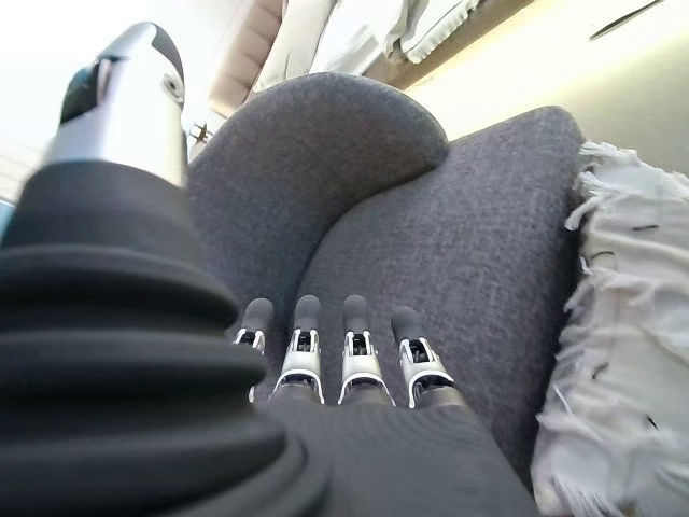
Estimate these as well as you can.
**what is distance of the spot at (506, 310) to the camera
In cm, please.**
Estimated at 40.1 cm.

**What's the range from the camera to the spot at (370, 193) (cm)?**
The spot at (370, 193) sits about 76.5 cm away.

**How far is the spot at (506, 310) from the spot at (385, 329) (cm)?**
About 17.2 cm.

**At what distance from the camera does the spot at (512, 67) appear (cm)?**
115.5 cm from the camera.

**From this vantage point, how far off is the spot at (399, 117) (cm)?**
Its depth is about 59.7 cm.

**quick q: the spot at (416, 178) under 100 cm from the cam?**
yes

